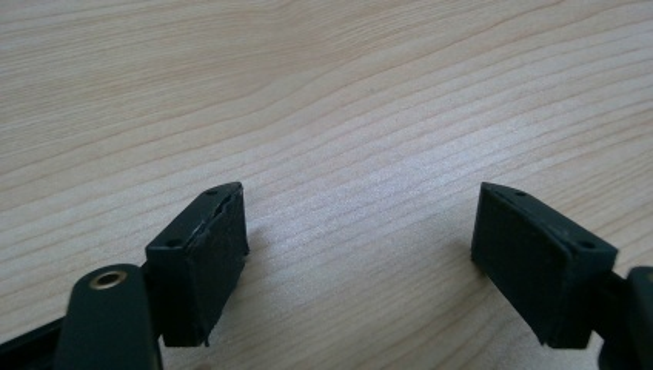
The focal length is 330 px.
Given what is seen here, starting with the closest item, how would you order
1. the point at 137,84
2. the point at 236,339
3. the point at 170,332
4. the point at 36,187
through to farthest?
the point at 170,332 < the point at 236,339 < the point at 36,187 < the point at 137,84

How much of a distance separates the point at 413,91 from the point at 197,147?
88mm

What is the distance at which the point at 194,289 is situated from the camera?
64 millimetres

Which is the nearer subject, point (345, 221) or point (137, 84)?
point (345, 221)

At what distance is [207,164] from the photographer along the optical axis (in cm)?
11.9

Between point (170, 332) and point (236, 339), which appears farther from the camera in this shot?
point (236, 339)

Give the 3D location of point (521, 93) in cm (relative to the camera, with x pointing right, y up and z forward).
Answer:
(8.1, 3.7, 13.6)

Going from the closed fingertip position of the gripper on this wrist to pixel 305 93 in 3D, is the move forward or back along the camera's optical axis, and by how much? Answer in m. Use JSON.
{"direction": "forward", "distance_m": 0.023}

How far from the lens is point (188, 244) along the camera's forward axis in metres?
0.06

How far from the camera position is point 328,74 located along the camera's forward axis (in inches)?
5.55

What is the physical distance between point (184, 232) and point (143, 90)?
97 millimetres

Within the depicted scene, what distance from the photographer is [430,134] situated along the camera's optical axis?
126mm

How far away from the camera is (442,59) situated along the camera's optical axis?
146 mm

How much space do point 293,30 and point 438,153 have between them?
8.9 cm

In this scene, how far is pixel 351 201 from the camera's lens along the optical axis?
11.2 cm

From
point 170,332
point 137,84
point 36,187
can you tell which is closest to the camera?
point 170,332

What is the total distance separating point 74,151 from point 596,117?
7.86 inches

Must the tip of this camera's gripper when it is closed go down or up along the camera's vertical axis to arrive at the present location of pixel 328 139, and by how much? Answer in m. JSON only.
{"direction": "up", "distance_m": 0.023}

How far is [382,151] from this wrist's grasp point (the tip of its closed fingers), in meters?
0.02

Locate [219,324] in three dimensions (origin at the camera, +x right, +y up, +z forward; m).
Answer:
(-0.030, -0.039, 0.093)

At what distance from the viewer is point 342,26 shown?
15.6cm

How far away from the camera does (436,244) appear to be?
0.10 m

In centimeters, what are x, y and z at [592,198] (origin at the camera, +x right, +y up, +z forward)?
(9.2, -0.5, 11.3)

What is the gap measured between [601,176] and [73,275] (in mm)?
178

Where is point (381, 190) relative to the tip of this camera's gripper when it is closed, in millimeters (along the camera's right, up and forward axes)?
(9, 5, 2)

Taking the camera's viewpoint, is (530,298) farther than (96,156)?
No

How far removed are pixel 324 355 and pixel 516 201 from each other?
0.205 feet
